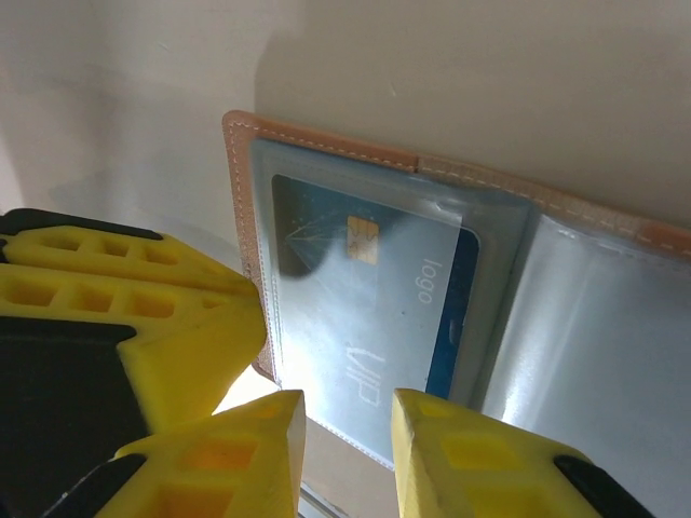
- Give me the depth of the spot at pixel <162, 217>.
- About 6.7 inches from the camera.
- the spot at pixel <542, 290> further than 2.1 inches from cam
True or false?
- True.
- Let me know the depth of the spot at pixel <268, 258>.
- Looks like 4.9 inches.
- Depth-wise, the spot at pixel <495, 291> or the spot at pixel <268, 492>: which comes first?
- The spot at pixel <268, 492> is closer.
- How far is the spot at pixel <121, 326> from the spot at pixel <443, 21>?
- I get 3.4 inches.
